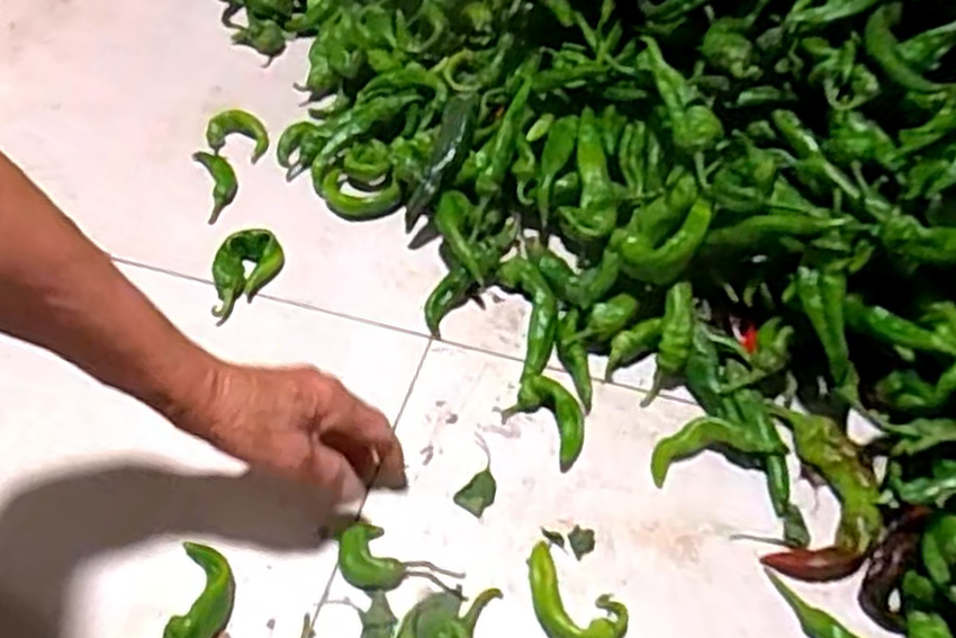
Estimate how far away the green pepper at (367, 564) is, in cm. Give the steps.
Endpoints: (365, 522), (365, 591)
True size ~ 4.3 cm
Size in pixels = 591 - 522 = 69 px
Focal length ~ 850 px
Depth = focal length * true size / size in pixels = 850 * 4.3 / 69 = 53.0 cm
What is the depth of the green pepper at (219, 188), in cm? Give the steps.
Endpoints: (198, 151), (214, 223)
True size ~ 6.7 cm
Size in pixels = sqrt((214 - 198)**2 + (223 - 151)**2) = 74 px
Depth = focal length * true size / size in pixels = 850 * 6.7 / 74 = 77.0 cm
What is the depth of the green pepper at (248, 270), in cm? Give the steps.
Endpoints: (212, 314), (282, 246)
True size ~ 7.9 cm
Size in pixels = sqrt((282 - 212)**2 + (314 - 246)**2) = 98 px
Depth = focal length * true size / size in pixels = 850 * 7.9 / 98 = 68.5 cm
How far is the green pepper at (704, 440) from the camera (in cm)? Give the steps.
Endpoints: (651, 474), (781, 441)
True size ~ 8.7 cm
Size in pixels = sqrt((781 - 651)**2 + (474 - 441)**2) = 134 px
Depth = focal length * true size / size in pixels = 850 * 8.7 / 134 = 55.2 cm
